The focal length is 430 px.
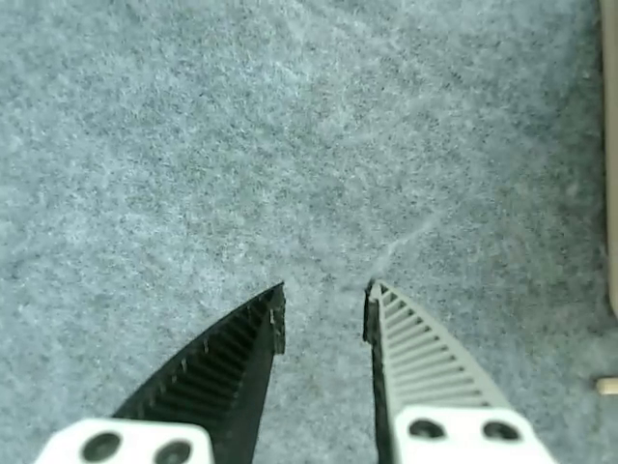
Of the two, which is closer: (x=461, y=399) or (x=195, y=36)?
(x=461, y=399)

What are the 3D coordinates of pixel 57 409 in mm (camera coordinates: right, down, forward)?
(-94, 66, 164)

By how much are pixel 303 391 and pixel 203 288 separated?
54 millimetres

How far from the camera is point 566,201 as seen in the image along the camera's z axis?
15.6 centimetres

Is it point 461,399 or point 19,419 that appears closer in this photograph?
point 461,399

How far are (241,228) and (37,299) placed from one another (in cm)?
7.9

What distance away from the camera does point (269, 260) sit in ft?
0.52

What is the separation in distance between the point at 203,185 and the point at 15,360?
0.10 m

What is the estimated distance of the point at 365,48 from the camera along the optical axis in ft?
0.49

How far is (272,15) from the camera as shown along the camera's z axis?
14.9cm

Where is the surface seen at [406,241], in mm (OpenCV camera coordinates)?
(35, 3, 158)

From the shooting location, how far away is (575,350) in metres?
0.16

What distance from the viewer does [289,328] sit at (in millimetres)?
160

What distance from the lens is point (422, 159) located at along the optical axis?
0.505 feet

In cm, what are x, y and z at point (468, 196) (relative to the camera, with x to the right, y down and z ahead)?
(5.7, -1.3, 15.6)

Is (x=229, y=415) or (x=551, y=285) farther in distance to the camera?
(x=551, y=285)

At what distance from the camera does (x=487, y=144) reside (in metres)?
0.15

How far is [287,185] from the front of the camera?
155 millimetres

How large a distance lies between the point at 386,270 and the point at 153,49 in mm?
112

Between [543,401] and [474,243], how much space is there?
0.214ft

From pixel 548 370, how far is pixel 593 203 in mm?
63
